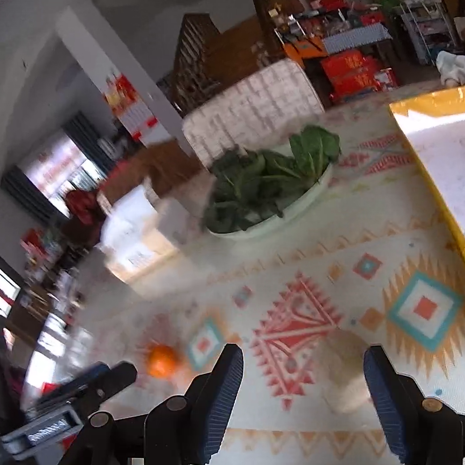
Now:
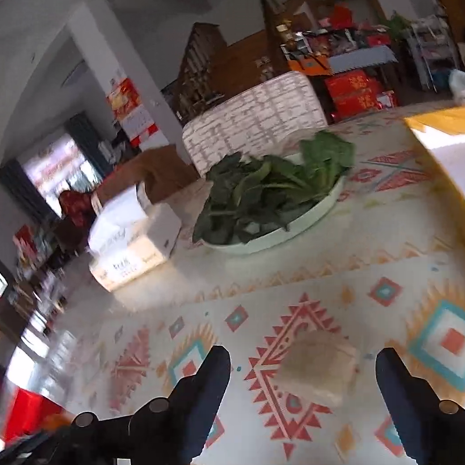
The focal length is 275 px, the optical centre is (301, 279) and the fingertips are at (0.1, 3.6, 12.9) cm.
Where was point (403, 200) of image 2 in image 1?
[386, 183]
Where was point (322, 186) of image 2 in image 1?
[312, 175]
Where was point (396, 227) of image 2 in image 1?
[379, 208]
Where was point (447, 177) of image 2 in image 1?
[421, 162]
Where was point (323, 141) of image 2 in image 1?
[310, 135]
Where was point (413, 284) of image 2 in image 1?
[392, 259]
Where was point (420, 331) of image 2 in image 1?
[396, 299]
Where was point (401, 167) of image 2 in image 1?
[386, 151]
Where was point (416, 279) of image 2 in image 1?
[394, 254]
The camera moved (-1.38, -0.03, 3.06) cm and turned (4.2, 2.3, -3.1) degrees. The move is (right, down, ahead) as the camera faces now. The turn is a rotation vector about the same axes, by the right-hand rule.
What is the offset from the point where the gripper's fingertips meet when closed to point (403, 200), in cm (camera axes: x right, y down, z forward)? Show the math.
Match in image 1: (386, 183)
Lens distortion: large, but it mostly cancels out here
With the camera's turn undone = (386, 183) rotated by (-4.2, -2.3, 3.1) degrees = (377, 210)
Disparity in x = 377 − 403 = -26 px
Pixels from centre = 377 − 301 = 76 px
Depth = (focal length × move right − pixels from centre × move ahead) / disparity = (275 × (-1.38) − 76 × 3.06) / (-26) = (-379.5 − 232.56) / (-26) = -612.06 / (-26) = 23.5 cm
Right of the camera ≈ 9.4 cm
Down from the camera ≈ -7.3 cm
Offset = (right, down, depth) − fingertips = (9.4, -7.3, 23.5) − (0.1, 3.6, 12.9) = (9.3, -10.9, 10.6) cm
Would the fingertips close on that exact spot? no
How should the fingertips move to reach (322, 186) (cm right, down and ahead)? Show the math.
Match in image 1: (312, 175)
Lens distortion: small
With the camera's turn undone = (312, 175) rotated by (-4.2, -2.3, 3.1) degrees = (306, 198)
Disparity in x = 306 − 322 = -16 px
Pixels from centre = 306 − 301 = 5 px
Depth = (focal length × move right − pixels from centre × move ahead) / disparity = (275 × (-1.38) − 5 × 3.06) / (-16) = (-379.5 − 15.3) / (-16) = -394.8 / (-16) = 24.7 cm
Right of the camera ≈ 2.0 cm
Down from the camera ≈ -8.6 cm
Offset = (right, down, depth) − fingertips = (2.0, -8.6, 24.7) − (0.1, 3.6, 12.9) = (1.9, -12.2, 11.8) cm
Would the fingertips close on that exact spot? no
